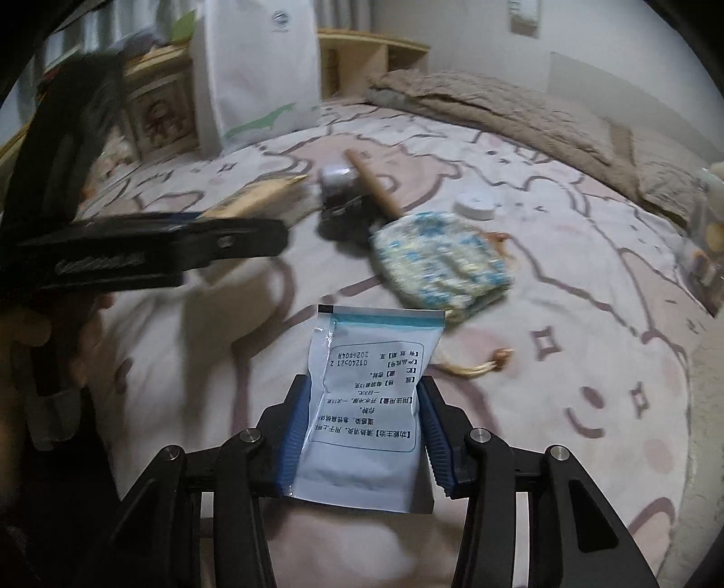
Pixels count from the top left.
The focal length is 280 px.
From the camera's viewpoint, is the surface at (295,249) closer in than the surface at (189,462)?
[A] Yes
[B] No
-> B
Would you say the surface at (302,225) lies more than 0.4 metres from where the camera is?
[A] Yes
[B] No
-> B
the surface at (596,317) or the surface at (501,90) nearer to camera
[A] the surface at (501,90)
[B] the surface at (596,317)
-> B
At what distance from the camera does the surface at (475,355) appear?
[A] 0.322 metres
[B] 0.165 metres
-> B
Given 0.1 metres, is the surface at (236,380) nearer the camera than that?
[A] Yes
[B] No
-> B
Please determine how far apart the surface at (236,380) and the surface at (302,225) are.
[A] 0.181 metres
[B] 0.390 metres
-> A
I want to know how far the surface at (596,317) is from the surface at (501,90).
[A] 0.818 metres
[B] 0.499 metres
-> A
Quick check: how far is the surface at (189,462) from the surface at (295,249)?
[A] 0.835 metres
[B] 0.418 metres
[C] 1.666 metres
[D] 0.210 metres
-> D
